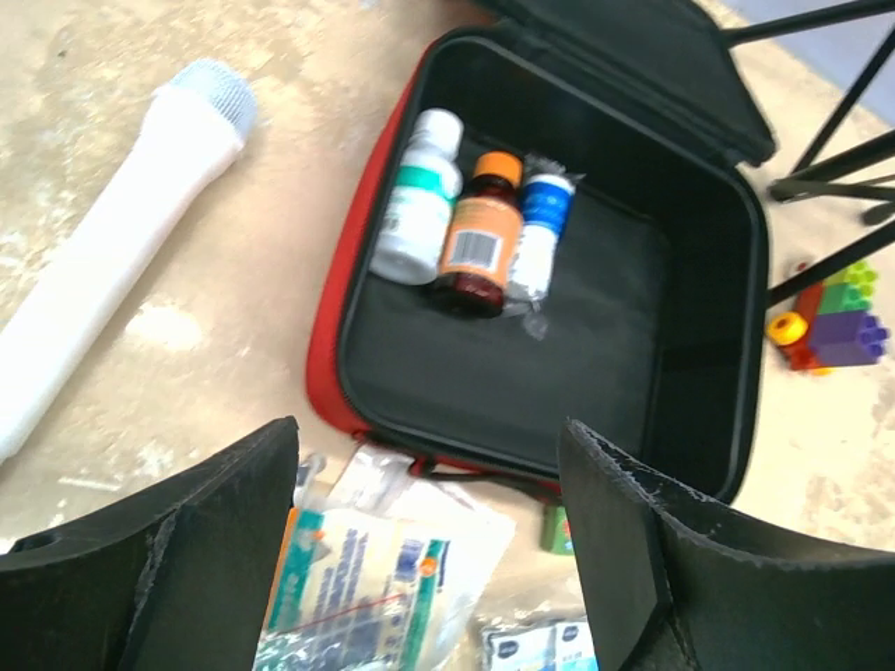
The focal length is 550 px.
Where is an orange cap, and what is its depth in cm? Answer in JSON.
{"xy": [501, 164], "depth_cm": 33.5}
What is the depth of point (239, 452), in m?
0.12
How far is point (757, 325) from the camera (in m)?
0.34
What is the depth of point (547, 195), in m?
0.35
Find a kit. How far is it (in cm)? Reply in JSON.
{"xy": [625, 94], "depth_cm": 31.9}
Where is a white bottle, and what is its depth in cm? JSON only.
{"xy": [430, 181], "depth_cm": 30.2}
